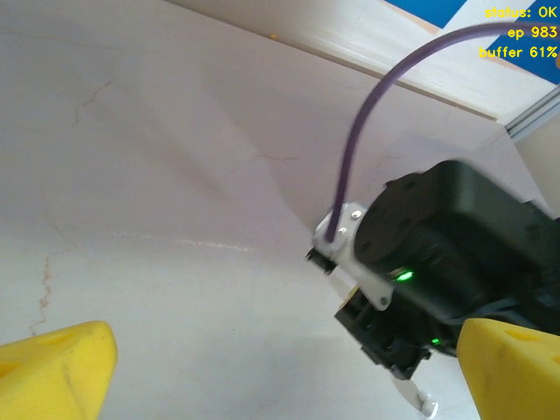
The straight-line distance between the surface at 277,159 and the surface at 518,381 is 43.5 cm.
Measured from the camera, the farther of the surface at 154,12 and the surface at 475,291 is the surface at 154,12.
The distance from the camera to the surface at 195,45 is 54.3 cm.
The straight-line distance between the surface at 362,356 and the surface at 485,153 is 60.0 cm.
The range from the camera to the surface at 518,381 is 7.1 cm.
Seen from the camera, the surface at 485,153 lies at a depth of 76.3 cm.
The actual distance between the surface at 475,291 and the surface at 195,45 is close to 53.5 cm.
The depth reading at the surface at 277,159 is 49.0 cm.
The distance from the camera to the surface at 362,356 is 38.6 cm.
